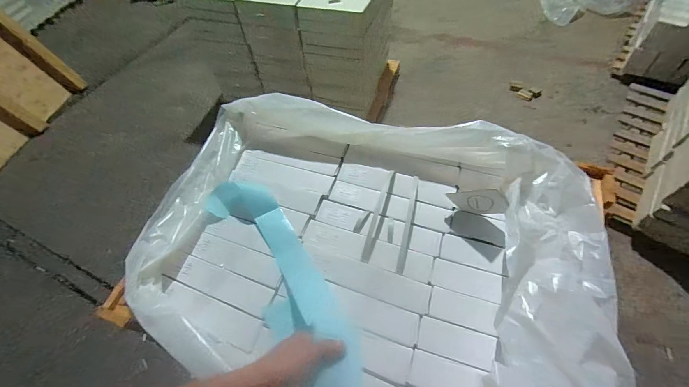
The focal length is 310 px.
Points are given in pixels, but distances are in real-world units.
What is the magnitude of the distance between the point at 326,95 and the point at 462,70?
51.29 inches

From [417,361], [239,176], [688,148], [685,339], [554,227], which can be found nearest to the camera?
[417,361]

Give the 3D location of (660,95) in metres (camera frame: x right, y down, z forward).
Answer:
(2.074, -0.644, 2.016)

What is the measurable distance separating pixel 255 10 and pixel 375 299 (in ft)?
5.136

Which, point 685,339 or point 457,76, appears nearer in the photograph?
point 685,339

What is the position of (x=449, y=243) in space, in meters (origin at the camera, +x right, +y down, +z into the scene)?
(0.251, 0.121, 0.736)

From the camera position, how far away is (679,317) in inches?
49.12

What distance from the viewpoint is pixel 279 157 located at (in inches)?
37.01

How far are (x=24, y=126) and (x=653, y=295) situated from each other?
3629mm

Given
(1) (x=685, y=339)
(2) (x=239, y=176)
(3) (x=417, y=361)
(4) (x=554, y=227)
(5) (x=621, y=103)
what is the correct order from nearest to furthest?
(3) (x=417, y=361), (4) (x=554, y=227), (2) (x=239, y=176), (1) (x=685, y=339), (5) (x=621, y=103)

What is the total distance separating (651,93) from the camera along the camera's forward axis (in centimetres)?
206.2

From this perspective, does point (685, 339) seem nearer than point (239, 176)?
No

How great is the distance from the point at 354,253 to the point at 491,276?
0.307 metres

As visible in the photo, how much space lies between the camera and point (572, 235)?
693 mm

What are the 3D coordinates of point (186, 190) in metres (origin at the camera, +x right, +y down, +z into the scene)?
(-0.430, -0.008, 0.838)

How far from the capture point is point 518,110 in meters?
2.139

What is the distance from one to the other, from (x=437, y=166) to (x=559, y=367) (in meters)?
0.526

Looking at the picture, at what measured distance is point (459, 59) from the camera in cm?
244.1

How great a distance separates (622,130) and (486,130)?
176.1cm

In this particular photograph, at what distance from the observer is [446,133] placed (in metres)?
0.817

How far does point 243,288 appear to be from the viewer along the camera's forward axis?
0.715m

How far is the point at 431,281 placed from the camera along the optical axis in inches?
27.00

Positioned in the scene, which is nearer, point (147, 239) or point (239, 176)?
point (147, 239)
